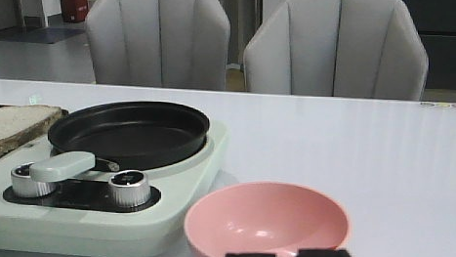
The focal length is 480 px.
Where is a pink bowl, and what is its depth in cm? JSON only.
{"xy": [255, 216], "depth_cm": 43.7}
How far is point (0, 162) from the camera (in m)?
0.468
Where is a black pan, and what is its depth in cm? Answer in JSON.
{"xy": [136, 135], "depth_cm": 55.2}
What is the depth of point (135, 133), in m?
0.558
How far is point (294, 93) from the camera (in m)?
1.356
